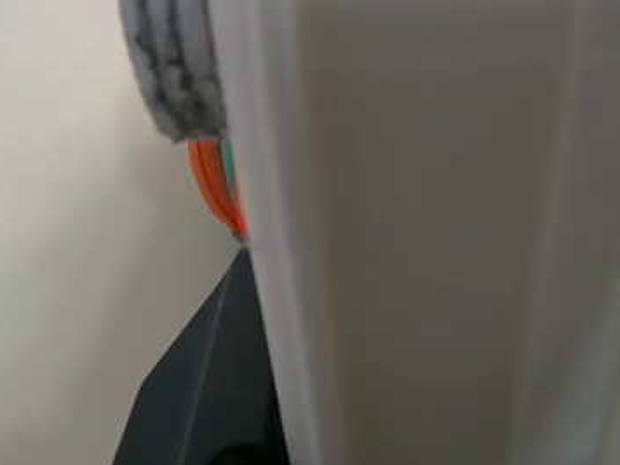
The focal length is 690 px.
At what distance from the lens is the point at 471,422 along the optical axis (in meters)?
0.056

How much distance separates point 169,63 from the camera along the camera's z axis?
0.061 metres

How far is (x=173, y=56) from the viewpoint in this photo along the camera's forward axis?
0.061 metres

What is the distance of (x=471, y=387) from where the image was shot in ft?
0.181

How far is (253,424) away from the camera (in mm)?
60

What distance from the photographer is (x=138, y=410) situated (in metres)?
0.064

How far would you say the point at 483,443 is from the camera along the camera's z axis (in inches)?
2.21

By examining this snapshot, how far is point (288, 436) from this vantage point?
61mm

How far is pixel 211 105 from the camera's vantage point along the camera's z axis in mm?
63
